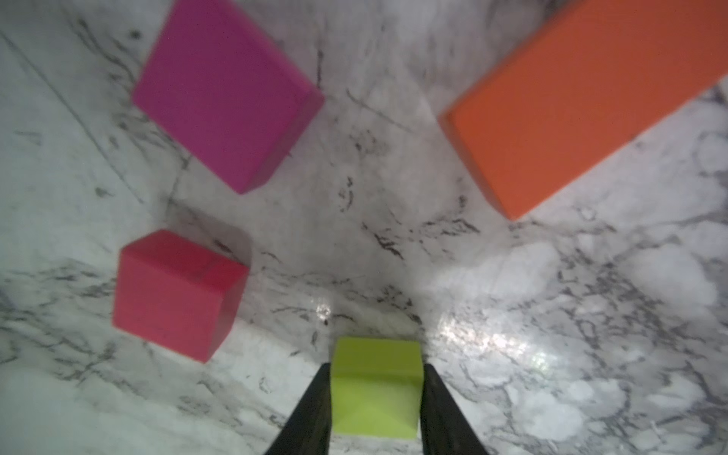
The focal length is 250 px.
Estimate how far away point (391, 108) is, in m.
0.07
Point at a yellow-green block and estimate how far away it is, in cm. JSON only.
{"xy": [377, 372], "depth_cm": 8.2}
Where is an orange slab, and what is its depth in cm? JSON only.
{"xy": [620, 59], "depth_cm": 5.1}
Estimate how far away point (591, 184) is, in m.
0.07
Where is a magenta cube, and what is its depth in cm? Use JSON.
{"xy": [221, 89], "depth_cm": 5.6}
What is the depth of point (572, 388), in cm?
10.0
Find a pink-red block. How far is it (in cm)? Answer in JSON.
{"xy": [180, 285], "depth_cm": 7.3}
